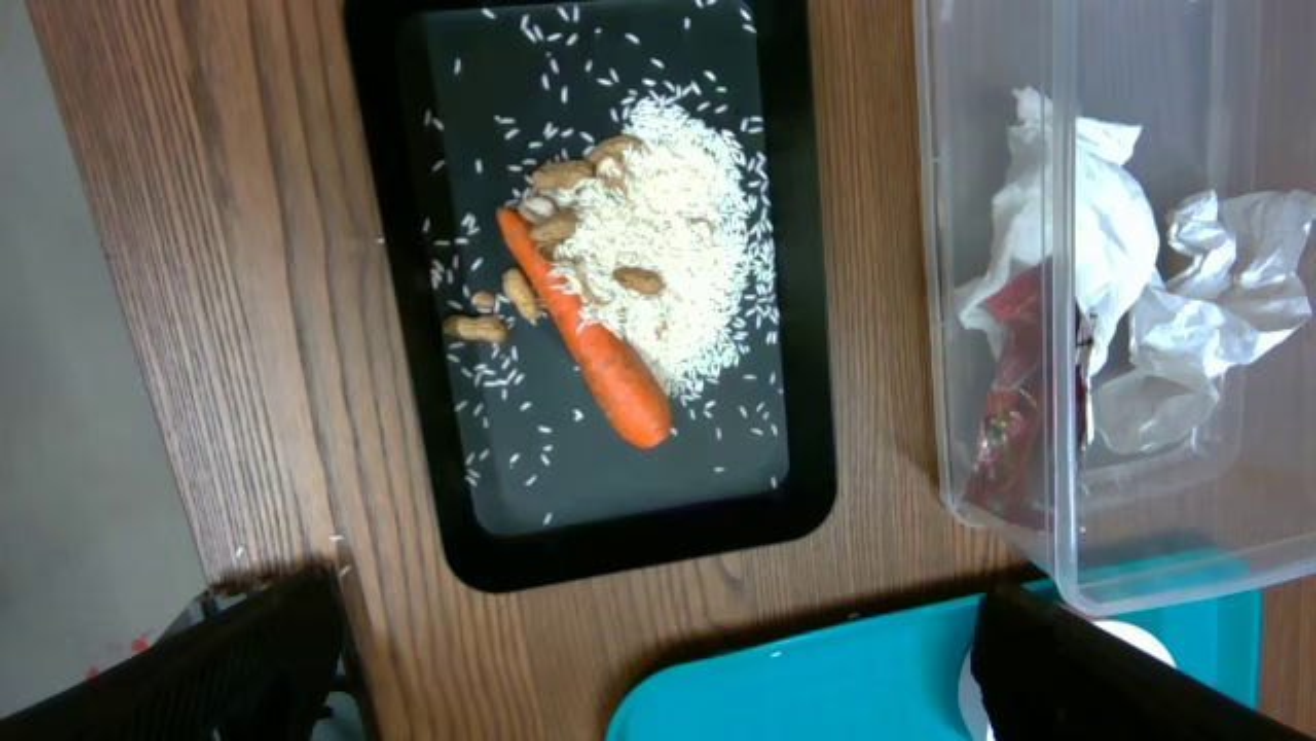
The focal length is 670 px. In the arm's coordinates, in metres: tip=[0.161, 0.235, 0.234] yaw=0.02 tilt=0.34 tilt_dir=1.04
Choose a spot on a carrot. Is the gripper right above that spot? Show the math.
Carrot: pixel (628, 394)
Spot straight below the gripper: (570, 362)
Error right in the picture ~ 0.026 m
Error up in the picture ~ -0.012 m
Picture right, in the arm's axes = (cos(yaw), sin(yaw)) = (cos(0.02), sin(0.02)) = (1.000, 0.020)
Picture up, in the arm's axes = (-sin(yaw), cos(yaw)) = (-0.020, 1.000)
Move = error right * picture right + error up * picture up = 0.026 * (1.000, 0.020) + (-0.012) * (-0.020, 1.000) = (0.026, -0.011) m
Target = tip + move = (0.161, 0.235) + (0.026, -0.011) = (0.187, 0.224) m
Length of the move = sqrt(0.026**2 + (-0.011)**2) = 0.028 m
Lined up (within 0.02 m)? 0.028 >= 0.02, so no
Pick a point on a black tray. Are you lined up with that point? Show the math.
Black tray: pixel (624, 507)
Spot straight below the gripper: (570, 362)
Error right in the picture ~ 0.026 m
Error up in the picture ~ -0.077 m
Picture right, in the arm's axes = (cos(yaw), sin(yaw)) = (cos(0.02), sin(0.02)) = (1.000, 0.020)
Picture up, in the arm's axes = (-sin(yaw), cos(yaw)) = (-0.020, 1.000)
Move = error right * picture right + error up * picture up = 0.026 * (1.000, 0.020) + (-0.077) * (-0.020, 1.000) = (0.028, -0.076) m
Target = tip + move = (0.161, 0.235) + (0.028, -0.076) = (0.189, 0.159) m
Length of the move = sqrt(0.028**2 + (-0.076)**2) = 0.081 m
Lined up (within 0.02 m)? 0.081 >= 0.02, so no
